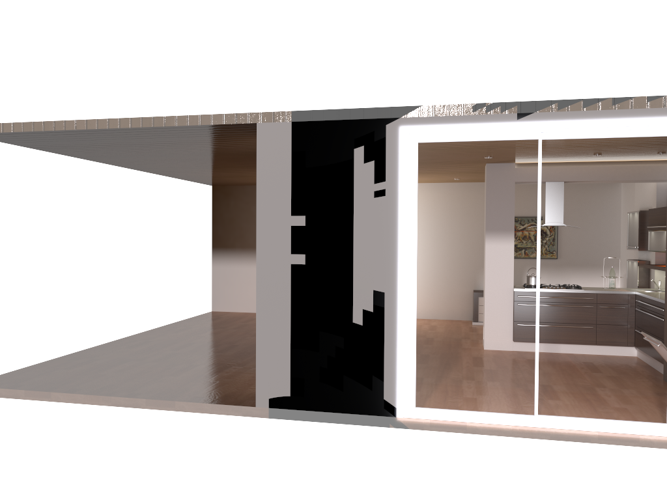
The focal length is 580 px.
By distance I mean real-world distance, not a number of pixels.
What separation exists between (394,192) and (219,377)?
310 cm

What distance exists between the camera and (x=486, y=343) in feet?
27.5

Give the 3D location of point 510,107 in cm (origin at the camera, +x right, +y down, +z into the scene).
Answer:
(152, -123, 496)

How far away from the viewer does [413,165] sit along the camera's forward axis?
5.17 meters

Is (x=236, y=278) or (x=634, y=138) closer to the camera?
(x=634, y=138)

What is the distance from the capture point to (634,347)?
797 centimetres

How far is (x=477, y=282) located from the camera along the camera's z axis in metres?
11.3

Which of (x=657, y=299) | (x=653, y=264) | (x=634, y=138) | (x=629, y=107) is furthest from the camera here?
(x=653, y=264)

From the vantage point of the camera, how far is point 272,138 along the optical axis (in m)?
5.42

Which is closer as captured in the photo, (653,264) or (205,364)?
(205,364)

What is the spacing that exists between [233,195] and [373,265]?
7.59 m

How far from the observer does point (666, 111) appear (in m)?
4.70

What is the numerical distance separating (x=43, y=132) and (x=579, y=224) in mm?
9068

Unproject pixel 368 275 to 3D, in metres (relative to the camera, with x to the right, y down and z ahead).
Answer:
(0.32, 0.23, 5.26)

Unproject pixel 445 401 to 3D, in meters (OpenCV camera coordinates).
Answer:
(1.11, 1.51, 5.75)

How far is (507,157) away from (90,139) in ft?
17.0

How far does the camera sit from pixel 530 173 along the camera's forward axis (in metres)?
8.22

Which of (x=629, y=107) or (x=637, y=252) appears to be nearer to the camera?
(x=629, y=107)

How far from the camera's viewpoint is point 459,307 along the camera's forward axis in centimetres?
1134

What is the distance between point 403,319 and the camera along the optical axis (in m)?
5.19

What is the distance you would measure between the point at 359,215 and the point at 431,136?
95 centimetres

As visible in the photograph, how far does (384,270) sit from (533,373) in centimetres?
291

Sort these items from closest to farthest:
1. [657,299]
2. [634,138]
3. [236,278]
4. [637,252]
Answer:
1. [634,138]
2. [657,299]
3. [637,252]
4. [236,278]
